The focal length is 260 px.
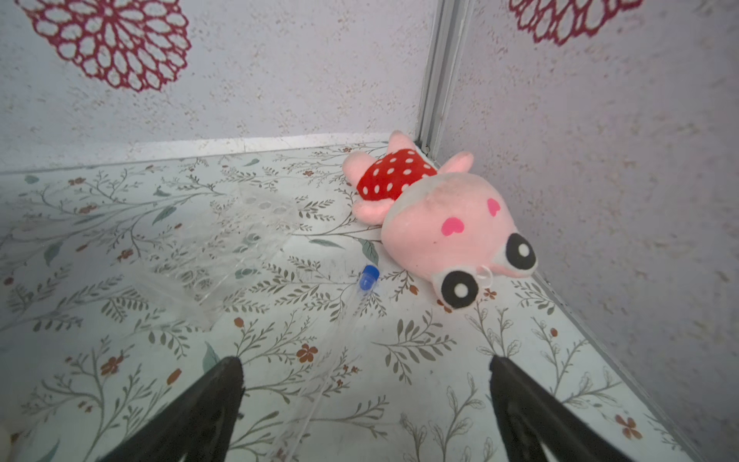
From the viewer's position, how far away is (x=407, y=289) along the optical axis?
9.68 inches

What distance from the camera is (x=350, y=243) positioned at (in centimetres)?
28.6

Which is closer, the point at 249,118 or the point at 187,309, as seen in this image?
the point at 187,309

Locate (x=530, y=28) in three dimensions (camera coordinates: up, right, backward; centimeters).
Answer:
(21.5, 19.2, -30.2)

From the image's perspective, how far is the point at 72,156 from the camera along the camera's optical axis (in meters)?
0.39

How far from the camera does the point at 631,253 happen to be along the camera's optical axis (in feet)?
0.78

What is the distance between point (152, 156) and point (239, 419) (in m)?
0.42

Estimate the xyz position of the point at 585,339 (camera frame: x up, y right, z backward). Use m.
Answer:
(-0.091, 0.185, -0.218)

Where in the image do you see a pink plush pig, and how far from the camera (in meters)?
(440, 223), 0.201 meters

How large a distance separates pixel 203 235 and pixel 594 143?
1.358 ft

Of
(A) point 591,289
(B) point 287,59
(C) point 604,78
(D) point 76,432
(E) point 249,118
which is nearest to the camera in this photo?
(D) point 76,432

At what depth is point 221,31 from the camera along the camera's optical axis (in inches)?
14.18

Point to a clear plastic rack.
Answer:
(239, 247)

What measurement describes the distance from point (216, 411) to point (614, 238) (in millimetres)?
334

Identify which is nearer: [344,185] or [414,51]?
[344,185]

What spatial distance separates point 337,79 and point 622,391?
48.7 cm

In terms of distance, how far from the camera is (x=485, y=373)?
19.5 cm

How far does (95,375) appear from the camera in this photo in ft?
0.59

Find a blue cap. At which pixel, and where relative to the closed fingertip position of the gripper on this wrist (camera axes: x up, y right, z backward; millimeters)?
(368, 276), offset (6, 3, -143)

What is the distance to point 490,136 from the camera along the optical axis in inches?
15.12
